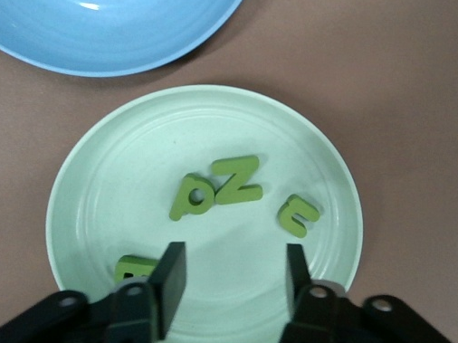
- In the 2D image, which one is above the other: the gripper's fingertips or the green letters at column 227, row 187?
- The green letters at column 227, row 187.
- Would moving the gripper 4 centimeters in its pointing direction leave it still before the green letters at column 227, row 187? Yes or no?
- Yes.
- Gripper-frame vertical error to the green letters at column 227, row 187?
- Up 2.6 centimeters.
